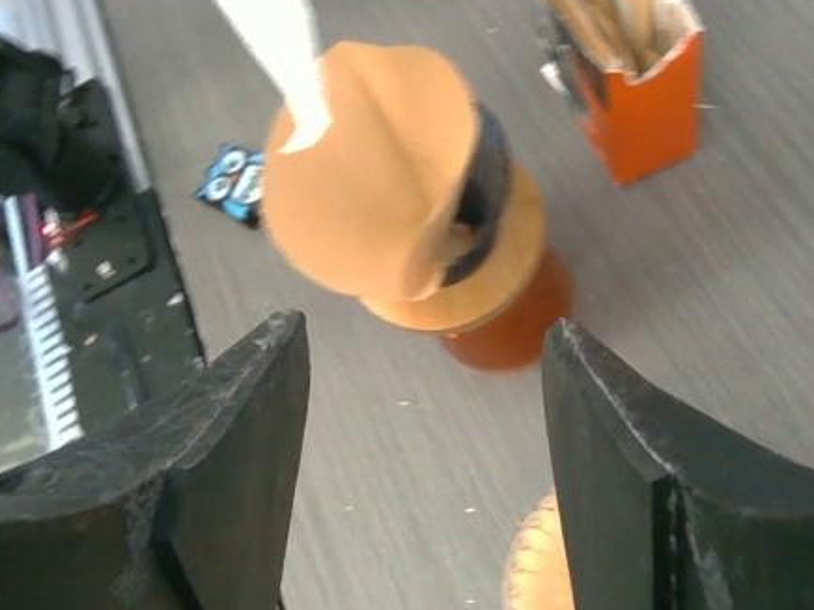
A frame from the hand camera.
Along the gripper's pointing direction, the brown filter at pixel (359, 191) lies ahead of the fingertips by 16.5cm.
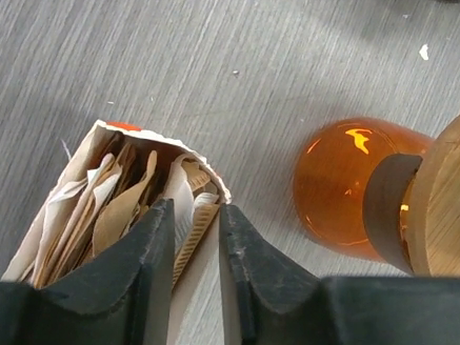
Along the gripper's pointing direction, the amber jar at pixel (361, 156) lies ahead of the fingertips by 7.3cm.
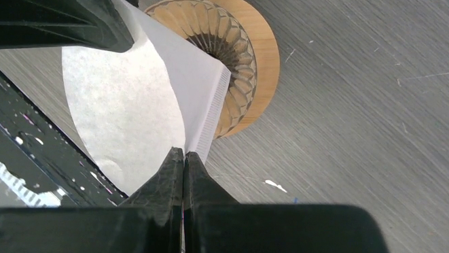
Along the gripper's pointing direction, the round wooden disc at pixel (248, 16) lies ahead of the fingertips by 12.4cm.
